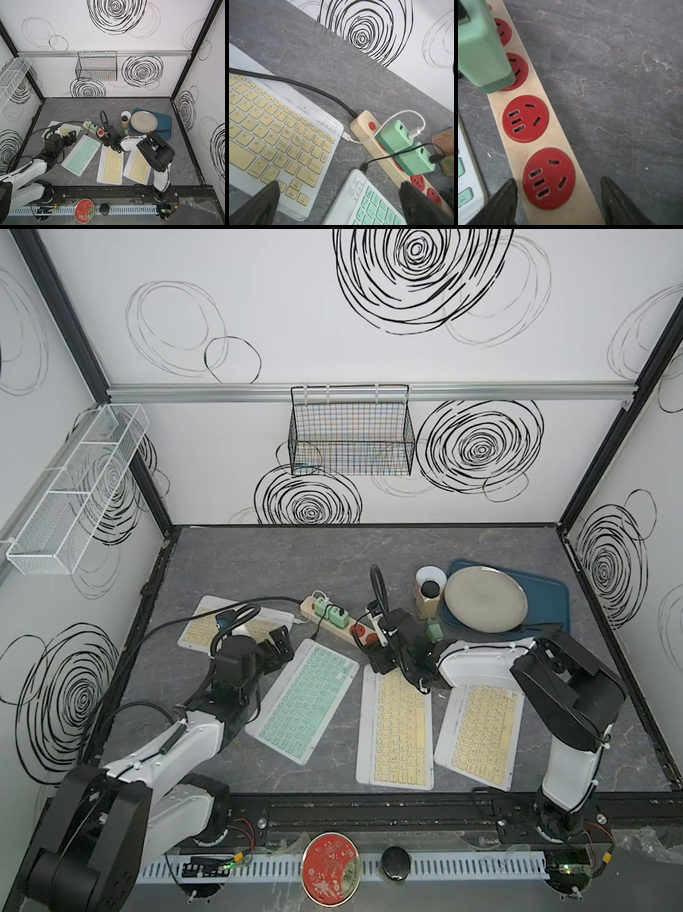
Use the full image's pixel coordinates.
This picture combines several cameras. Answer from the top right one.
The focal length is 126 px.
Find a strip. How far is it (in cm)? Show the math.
Location: (511, 150)
Edge pixels: (499, 133), (553, 109)
Size in the image = √((553 - 499)² + (133 - 109)²) = 59 px
Actual size ≈ 4.3 cm
Distance = focal length · actual size / size in the image = 126 · 4.3 / 59 = 9.2 cm
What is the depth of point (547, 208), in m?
0.08
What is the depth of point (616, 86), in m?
0.14
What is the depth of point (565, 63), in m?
0.15
